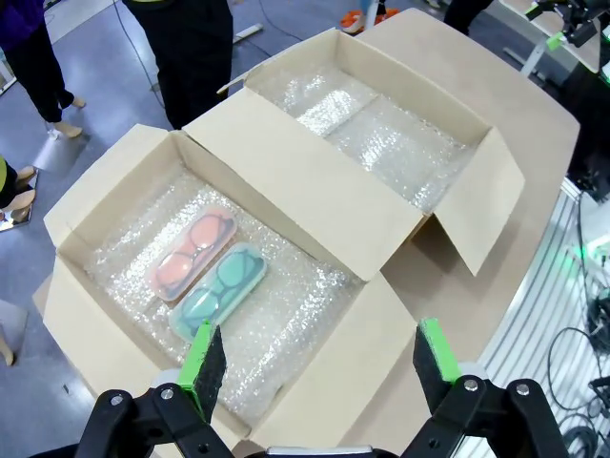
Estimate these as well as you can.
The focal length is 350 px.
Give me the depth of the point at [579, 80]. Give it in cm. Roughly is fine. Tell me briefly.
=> Somewhere near 148 cm.
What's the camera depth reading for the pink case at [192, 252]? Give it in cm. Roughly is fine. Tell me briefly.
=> I'd estimate 51 cm.
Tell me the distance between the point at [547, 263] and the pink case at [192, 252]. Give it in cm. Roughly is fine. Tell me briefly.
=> I'd say 80 cm.
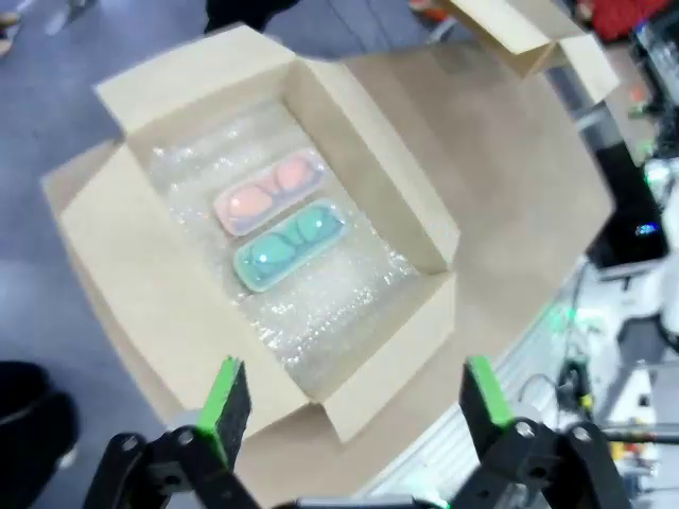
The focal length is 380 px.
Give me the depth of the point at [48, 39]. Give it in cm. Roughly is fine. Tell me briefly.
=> Somewhere near 116 cm.
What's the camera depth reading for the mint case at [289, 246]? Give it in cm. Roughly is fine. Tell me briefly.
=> I'd estimate 47 cm.
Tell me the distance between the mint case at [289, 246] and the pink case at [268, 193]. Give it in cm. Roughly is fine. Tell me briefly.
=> I'd say 9 cm.
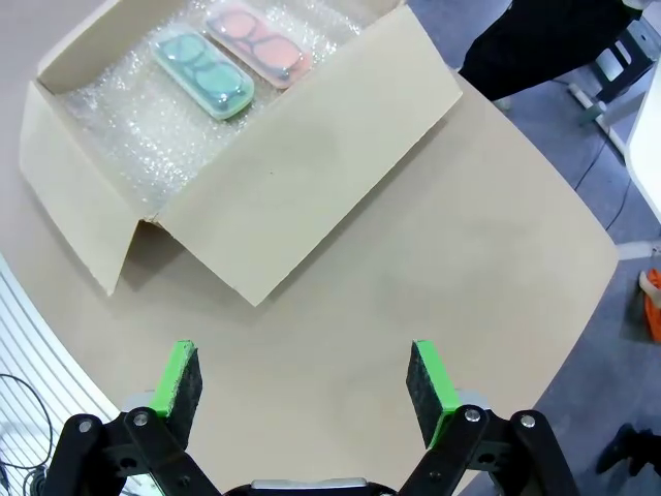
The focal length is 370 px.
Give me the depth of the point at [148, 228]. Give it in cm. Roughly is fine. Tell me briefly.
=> Somewhere near 39 cm.
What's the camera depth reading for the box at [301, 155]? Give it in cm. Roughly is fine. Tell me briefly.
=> I'd estimate 34 cm.
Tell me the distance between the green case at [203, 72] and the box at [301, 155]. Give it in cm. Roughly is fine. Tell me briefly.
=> I'd say 17 cm.
